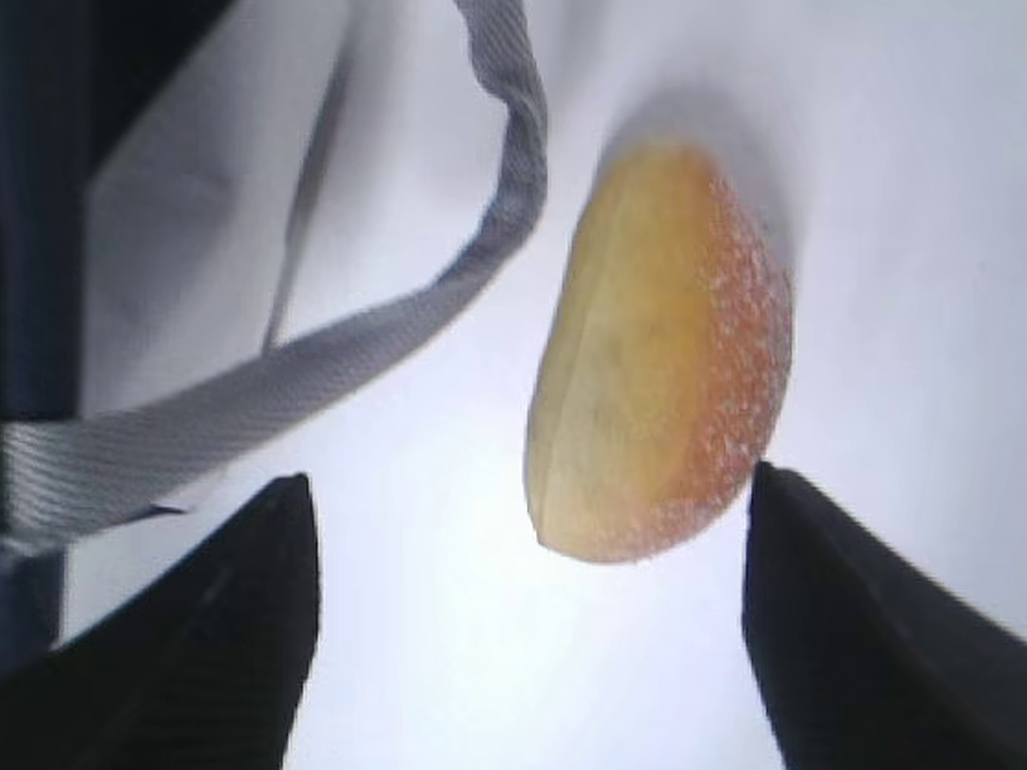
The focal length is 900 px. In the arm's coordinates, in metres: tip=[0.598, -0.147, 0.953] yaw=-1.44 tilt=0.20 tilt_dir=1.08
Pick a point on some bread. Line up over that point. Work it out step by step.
Bread: pixel (662, 353)
Spot straight below the gripper: (591, 324)
Gap right in the image ≈ 0.017 m
Gap up in the image ≈ -0.005 m
Image right, in the arm's axes = (cos(yaw), sin(yaw)) = (cos(-1.44), sin(-1.44)) = (0.130, -0.991)
Image up, in the arm's axes = (-sin(yaw), cos(yaw)) = (0.991, 0.130)
Move = gap right · image right + gap up · image up = 0.017 · (0.130, -0.991) + (-0.005) · (0.991, 0.130) = (-0.003, -0.017) m
Target = tip + move = (0.598, -0.147) + (-0.003, -0.017) = (0.595, -0.164) m
Distance to move = √((-0.003)² + (-0.017)²) = 0.017 m
Lined up to begin with (within 0.02 m)? 0.017 < 0.02, so yes
